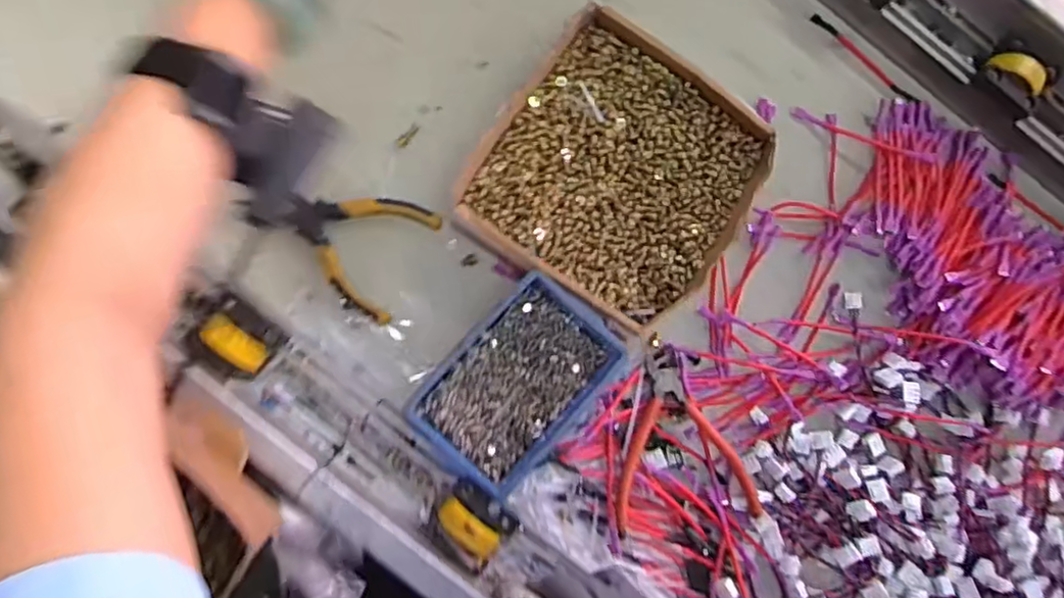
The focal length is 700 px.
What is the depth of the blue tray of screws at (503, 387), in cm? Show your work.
Edge pixels: (594, 310), (443, 465)
Real span across the line of sight ≈ 16.4 cm
Span in the image = √((594 − 443)² + (465 − 310)²) = 216 px
Depth = focal length × real span / span in the image = 700 × 16.4 / 216 = 53.1 cm
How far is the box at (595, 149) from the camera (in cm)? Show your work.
Edge pixels: (674, 52), (520, 267)
Real span across the line of sight ≈ 21.1 cm
Span in the image = √((674 − 520)² + (267 − 52)²) = 264 px
Depth = focal length × real span / span in the image = 700 × 21.1 / 264 = 55.9 cm
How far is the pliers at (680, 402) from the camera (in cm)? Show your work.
Edge pixels: (659, 347), (759, 517)
Real span across the line of sight ≈ 15.6 cm
Span in the image = √((759 − 659)² + (517 − 347)²) = 197 px
Depth = focal length × real span / span in the image = 700 × 15.6 / 197 = 55.4 cm
